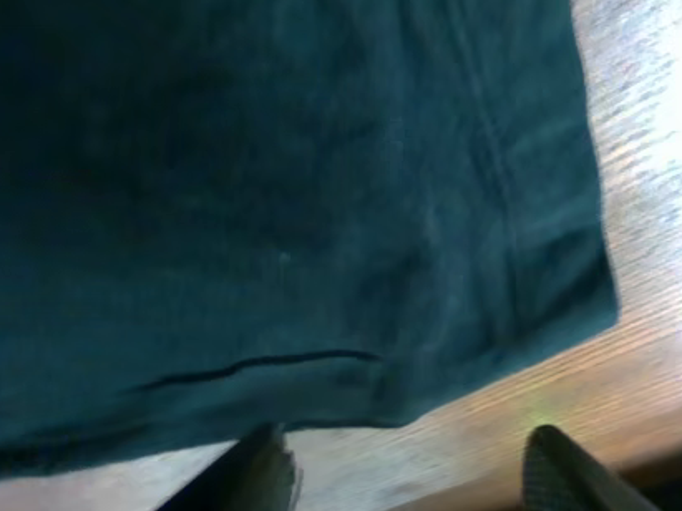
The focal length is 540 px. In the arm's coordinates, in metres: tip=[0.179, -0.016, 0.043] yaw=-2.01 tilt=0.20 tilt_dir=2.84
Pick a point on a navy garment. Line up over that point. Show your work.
Navy garment: at (241, 204)
Going straight down, the gripper lands at: (399, 265)
Error right in the picture ≈ -0.039 m
Error up in the picture ≈ 0.016 m
Picture right, in the arm's axes = (cos(yaw), sin(yaw)) = (cos(-2.01), sin(-2.01)) = (-0.425, -0.905)
Picture up, in the arm's axes = (-sin(yaw), cos(yaw)) = (0.905, -0.425)
Move = error right × picture right + error up × picture up = -0.039 × (-0.425, -0.905) + 0.016 × (0.905, -0.425) = (0.031, 0.028) m
New position = tip + move = (0.179, -0.016) + (0.031, 0.028) = (0.210, 0.012) m
Distance to move = √(0.031² + 0.028²) = 0.042 m
Already lined up (within 0.02 m)? 0.042 ≥ 0.02, so no
